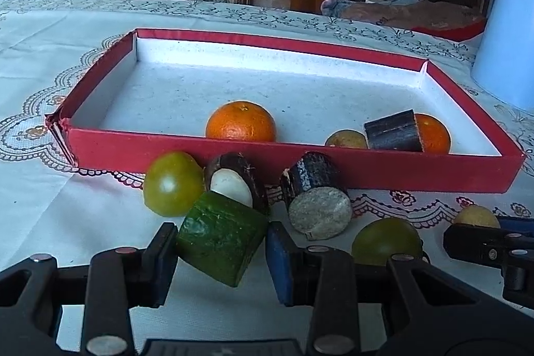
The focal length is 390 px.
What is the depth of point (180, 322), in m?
0.15
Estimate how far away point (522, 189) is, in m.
0.24
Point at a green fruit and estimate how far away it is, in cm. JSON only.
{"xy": [175, 183], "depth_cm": 19.0}
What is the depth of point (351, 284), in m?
0.08
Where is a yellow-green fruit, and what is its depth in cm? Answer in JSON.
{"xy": [477, 216], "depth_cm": 17.4}
